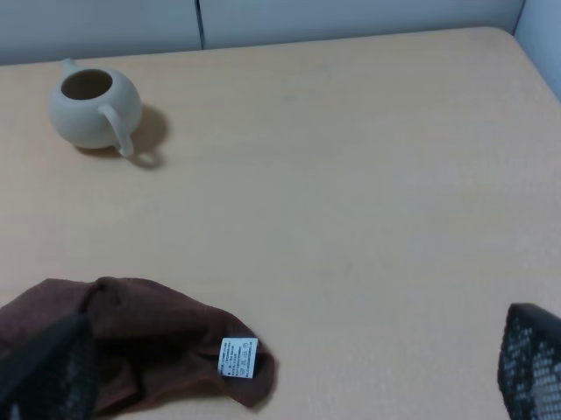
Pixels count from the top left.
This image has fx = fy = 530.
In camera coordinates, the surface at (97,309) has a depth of 14.1 inches.
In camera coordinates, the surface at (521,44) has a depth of 27.3 inches.
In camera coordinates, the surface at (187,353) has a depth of 15.0 inches.
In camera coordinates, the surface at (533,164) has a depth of 20.5 inches.
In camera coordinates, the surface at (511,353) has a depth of 5.0 inches.
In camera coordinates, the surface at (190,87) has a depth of 23.9 inches.
